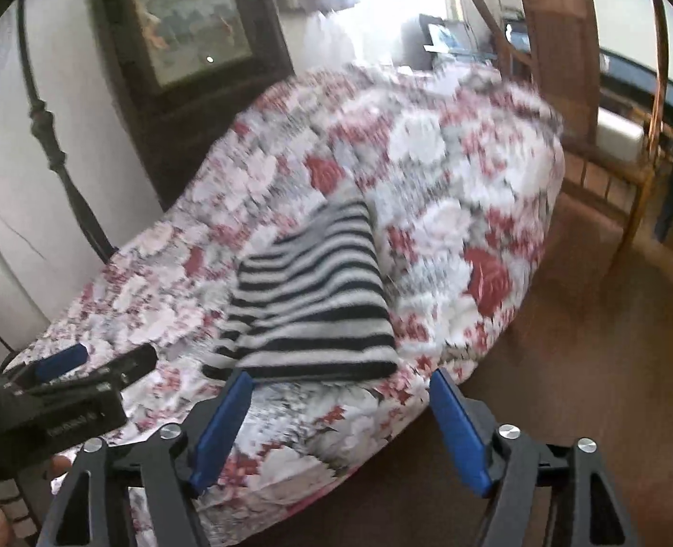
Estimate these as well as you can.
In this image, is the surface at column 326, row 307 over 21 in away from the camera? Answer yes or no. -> no
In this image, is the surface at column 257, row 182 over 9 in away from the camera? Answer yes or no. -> yes
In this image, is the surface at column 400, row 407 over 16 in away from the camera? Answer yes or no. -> no
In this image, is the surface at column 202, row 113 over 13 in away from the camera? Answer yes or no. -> yes
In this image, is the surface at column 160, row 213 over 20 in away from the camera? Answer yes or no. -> yes
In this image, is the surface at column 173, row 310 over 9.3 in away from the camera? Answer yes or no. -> yes
